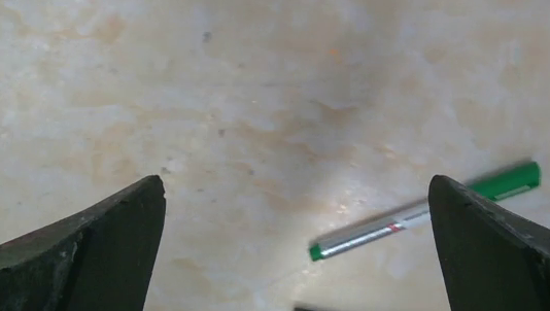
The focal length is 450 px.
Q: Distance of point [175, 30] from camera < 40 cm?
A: yes
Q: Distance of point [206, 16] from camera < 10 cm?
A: no
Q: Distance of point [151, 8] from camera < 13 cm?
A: no
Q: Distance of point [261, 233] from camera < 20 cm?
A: no
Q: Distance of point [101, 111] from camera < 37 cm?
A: yes
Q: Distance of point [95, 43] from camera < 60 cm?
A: yes
